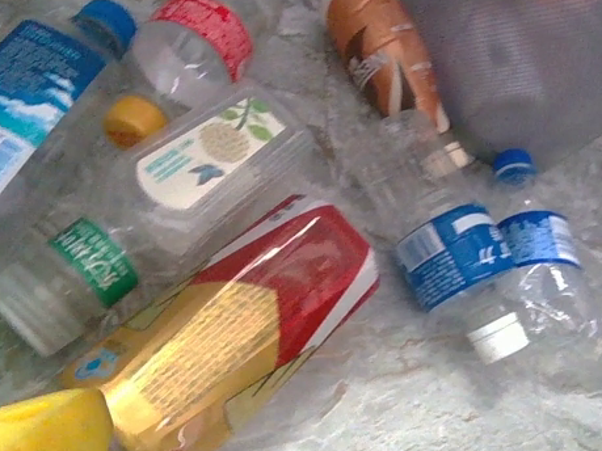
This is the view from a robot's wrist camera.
<question>If this photo were flipped top-to-bottom, on which side would the blue cap at (109, 22) appear, right or left?</question>
<answer>left</answer>
<question>Answer false or true: the blue cap at (109, 22) is to the right of the red-and-yellow label at (236, 346).</question>
<answer>false</answer>
<question>In a horizontally flipped copy of this photo, which side of the white cap at (30, 308) would the red-and-yellow label at (236, 346) be on: left or right?</question>
<answer>left</answer>
<question>If you cut the photo vertically between the white cap at (30, 308) and the orange-brown bottle at (381, 38), would the orange-brown bottle at (381, 38) be on the right-hand piece?</question>
<answer>yes</answer>
<question>Suppose the picture is rotated 270 degrees counterclockwise. Is the white-and-green label at (210, 156) then in the bottom or top half?</question>
<answer>top</answer>
<question>If the white-and-green label at (210, 156) were knocked directly away from the orange-brown bottle at (381, 38), would it slide toward the left or right edge of the picture?</question>
<answer>left</answer>
